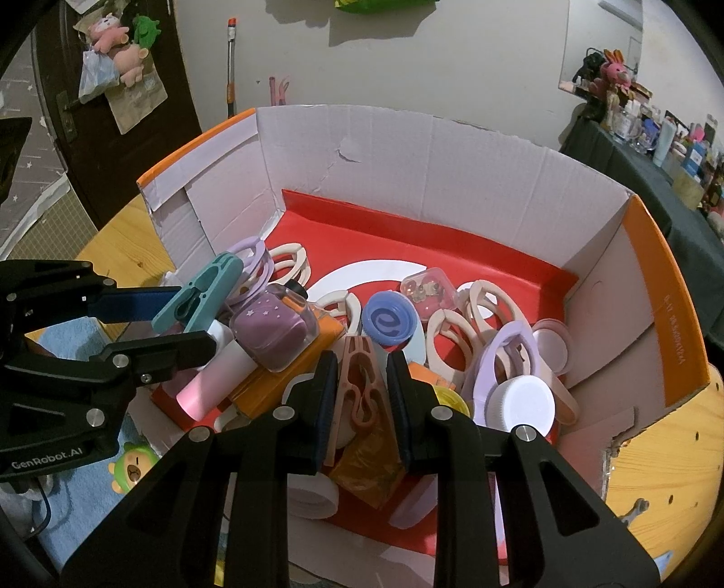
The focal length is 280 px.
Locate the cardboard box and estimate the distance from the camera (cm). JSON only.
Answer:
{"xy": [453, 172], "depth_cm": 16.4}

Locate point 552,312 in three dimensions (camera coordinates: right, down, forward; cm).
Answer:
(14.8, 1.9, 17.7)

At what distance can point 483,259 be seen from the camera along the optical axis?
0.20 m

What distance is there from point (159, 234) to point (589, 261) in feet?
0.97

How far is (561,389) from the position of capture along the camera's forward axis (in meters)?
0.13

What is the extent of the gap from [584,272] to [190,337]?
25.1 cm

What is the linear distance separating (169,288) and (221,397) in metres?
0.07

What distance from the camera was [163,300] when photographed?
12.1cm

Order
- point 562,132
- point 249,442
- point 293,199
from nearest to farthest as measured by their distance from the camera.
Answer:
point 249,442
point 293,199
point 562,132

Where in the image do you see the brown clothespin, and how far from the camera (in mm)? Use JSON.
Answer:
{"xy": [362, 385], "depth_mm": 118}

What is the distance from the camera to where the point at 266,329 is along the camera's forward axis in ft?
0.39

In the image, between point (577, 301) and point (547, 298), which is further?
point (547, 298)

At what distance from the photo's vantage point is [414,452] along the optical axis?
0.07 meters

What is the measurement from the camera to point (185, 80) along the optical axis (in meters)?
0.99

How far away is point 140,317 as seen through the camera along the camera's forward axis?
11.4cm

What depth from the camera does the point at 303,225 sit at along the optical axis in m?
0.24

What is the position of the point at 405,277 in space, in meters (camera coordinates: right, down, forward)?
(0.034, -0.008, 0.204)

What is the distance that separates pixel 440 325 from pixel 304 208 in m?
0.15

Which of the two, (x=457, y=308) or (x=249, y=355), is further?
(x=457, y=308)
